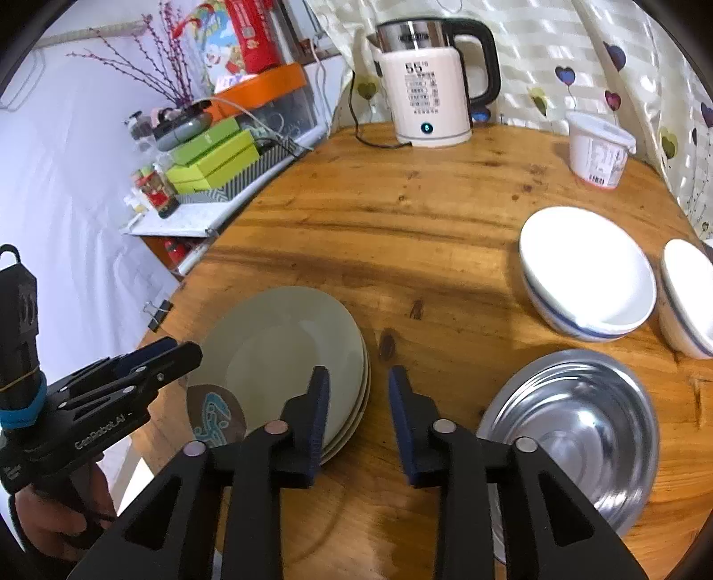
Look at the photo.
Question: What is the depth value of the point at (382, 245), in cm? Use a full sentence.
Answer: The camera is separated from the point at (382, 245) by 27.5 cm.

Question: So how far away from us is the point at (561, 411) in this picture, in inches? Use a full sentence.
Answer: The range from the camera to the point at (561, 411) is 5.1 in.

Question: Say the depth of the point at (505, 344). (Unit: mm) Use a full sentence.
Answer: The camera is separated from the point at (505, 344) by 179 mm.

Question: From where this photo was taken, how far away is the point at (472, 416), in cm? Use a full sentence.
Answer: The camera is separated from the point at (472, 416) by 15.6 cm.

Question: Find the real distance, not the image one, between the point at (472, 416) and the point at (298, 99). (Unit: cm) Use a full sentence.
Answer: As the crow flies, the point at (472, 416) to the point at (298, 99) is 79.9 cm.

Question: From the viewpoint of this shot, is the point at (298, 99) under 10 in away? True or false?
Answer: false

